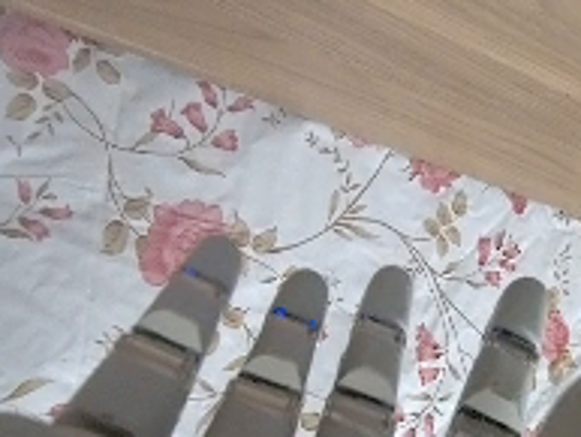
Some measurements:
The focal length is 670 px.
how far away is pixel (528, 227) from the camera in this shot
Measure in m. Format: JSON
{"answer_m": 0.716}
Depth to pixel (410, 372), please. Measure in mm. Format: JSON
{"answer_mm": 634}
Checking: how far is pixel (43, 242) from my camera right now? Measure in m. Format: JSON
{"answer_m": 0.578}
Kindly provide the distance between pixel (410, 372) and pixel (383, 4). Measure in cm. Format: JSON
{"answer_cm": 30.6}
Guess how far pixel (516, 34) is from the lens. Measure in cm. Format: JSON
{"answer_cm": 50.9}
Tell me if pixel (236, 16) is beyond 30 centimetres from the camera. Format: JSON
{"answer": true}
